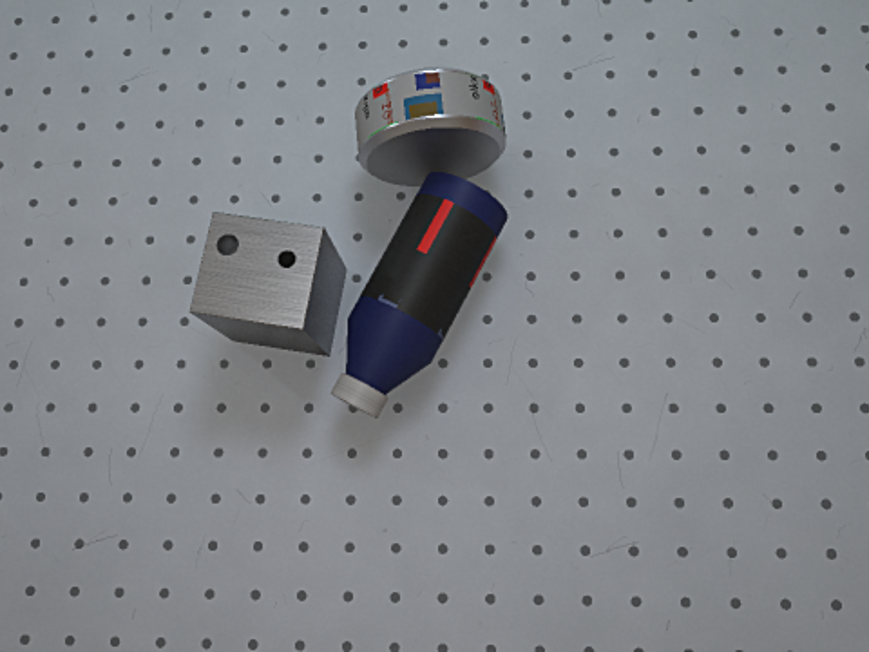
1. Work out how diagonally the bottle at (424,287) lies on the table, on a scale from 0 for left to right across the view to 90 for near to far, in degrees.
62°
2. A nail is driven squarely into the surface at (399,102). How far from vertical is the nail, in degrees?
20°
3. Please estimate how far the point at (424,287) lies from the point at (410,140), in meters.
0.079 meters
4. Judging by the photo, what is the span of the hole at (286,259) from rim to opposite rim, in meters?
0.010 meters
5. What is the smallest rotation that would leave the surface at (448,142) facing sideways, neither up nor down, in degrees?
0°
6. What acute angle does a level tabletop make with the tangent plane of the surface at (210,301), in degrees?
0°
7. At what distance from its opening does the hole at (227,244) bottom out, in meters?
0.022 meters
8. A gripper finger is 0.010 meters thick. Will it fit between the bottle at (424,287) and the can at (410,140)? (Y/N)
N
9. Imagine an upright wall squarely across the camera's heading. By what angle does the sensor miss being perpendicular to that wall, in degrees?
13°
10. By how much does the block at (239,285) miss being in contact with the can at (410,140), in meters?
0.051 meters
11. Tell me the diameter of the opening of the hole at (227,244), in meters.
0.012 meters
